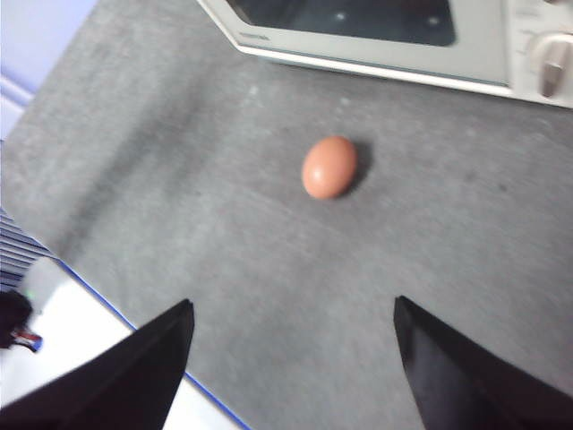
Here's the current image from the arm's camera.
Is the gripper to the left of the egg in the image?

yes

Approach-axis distance from fingertips to the egg, please. (Unit: inches) A rough figure will do. Write numbers in words.

nine inches

